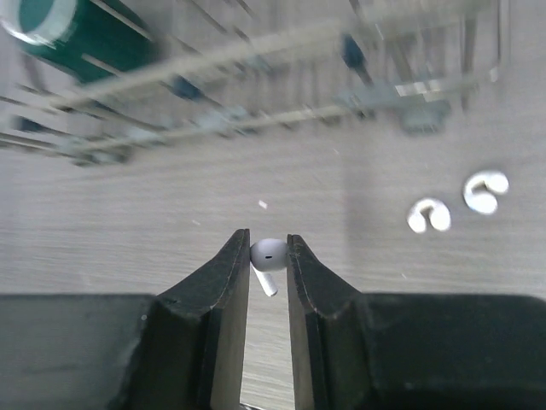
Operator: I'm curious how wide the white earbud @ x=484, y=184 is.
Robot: 0.021m
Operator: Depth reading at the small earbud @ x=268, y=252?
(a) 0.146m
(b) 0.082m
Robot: (a)
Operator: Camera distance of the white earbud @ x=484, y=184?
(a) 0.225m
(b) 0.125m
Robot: (a)
